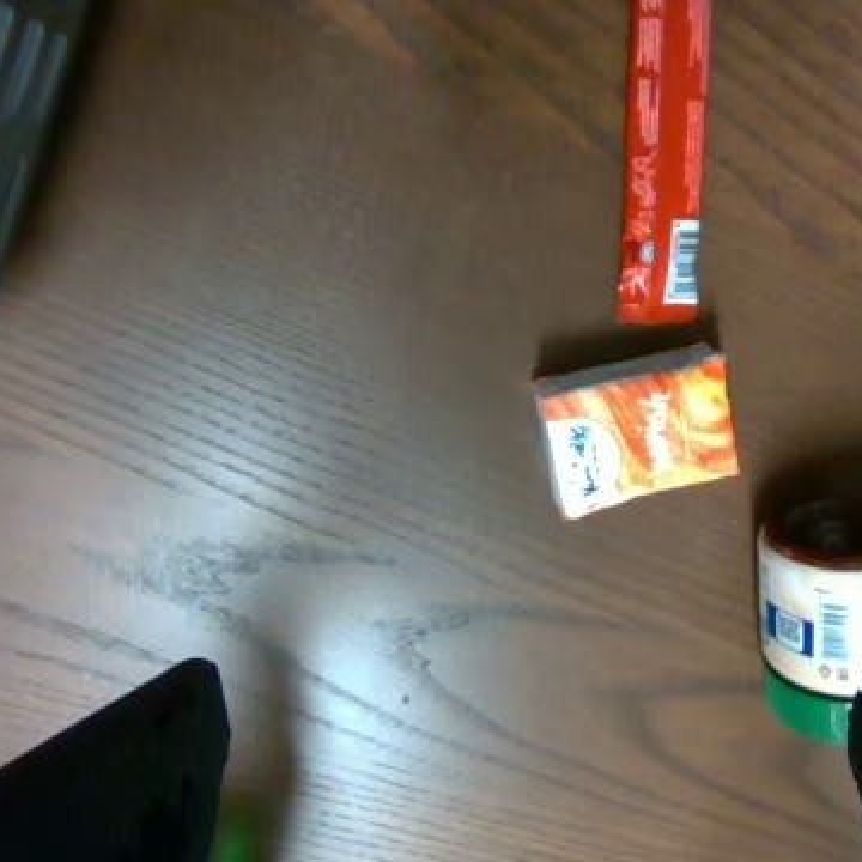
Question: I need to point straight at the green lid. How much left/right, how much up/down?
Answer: right by 11.6 cm, down by 17.4 cm

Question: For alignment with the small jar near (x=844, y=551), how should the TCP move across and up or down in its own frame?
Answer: right by 12.2 cm, down by 10.3 cm

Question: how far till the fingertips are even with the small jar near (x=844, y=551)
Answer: 18.1 cm

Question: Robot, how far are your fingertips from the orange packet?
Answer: 20.6 cm

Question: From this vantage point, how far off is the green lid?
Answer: 32.1 cm

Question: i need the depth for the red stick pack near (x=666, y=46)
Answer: 28.0 cm

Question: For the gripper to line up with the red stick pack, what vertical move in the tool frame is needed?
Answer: up by 7.4 cm

